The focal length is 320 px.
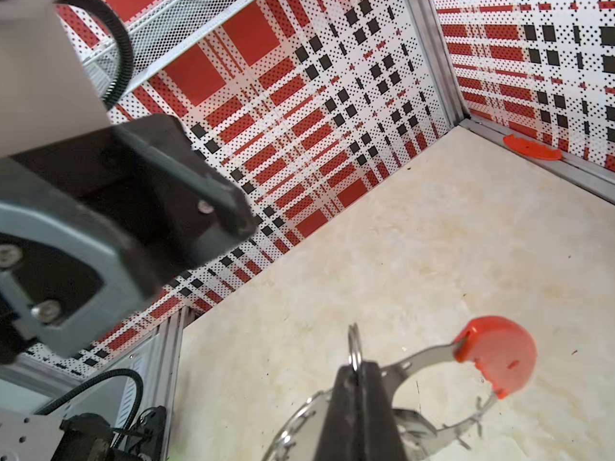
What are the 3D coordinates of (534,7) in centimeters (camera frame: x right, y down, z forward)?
(29.2, -27.0, 36.0)

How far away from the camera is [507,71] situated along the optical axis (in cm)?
47.7

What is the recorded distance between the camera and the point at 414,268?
47.6 cm

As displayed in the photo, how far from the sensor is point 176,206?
152 millimetres

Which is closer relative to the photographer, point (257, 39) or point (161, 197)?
point (161, 197)

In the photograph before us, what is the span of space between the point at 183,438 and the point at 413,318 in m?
0.395

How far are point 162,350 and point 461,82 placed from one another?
80.6 centimetres

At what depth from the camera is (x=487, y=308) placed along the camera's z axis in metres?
0.376

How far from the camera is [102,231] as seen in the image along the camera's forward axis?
99 mm

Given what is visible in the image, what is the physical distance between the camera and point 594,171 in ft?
1.329

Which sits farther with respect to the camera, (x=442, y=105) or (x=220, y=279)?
(x=220, y=279)

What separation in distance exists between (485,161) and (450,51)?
0.746 ft

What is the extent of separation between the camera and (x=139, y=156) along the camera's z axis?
0.148 metres

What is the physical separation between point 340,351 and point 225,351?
242 millimetres

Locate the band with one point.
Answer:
[422,358]

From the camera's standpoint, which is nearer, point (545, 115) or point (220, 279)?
point (545, 115)

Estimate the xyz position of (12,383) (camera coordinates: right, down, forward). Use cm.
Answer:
(-56.4, 27.6, 75.4)

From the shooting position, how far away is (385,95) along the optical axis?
2.101 ft
